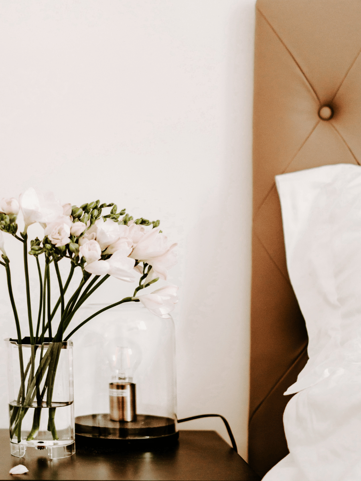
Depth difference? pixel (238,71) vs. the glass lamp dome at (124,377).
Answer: 0.22 meters
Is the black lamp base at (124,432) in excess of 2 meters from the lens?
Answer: nope
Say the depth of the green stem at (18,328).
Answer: 1.05 meters
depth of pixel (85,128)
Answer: 1.37 meters
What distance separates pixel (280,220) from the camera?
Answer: 1.30 meters
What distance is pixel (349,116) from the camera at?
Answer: 1.32 meters
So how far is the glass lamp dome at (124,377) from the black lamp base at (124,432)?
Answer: 0.10 meters
